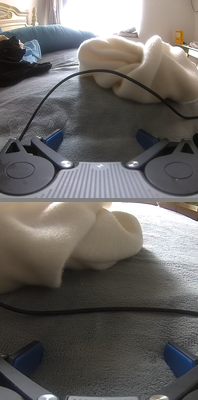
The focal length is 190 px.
Between the spot at [69, 321] and the spot at [171, 361], the nearer to the camera turns out to be the spot at [171, 361].
The spot at [5, 280] and the spot at [69, 321] are 8.4cm apart.
Of the pair the spot at [179, 381] and the spot at [33, 361], the one farther out is the spot at [33, 361].
From where the picture was taken, the spot at [82, 269] is about 22.8cm away.
The depth of the spot at [52, 270] is 16.5cm.
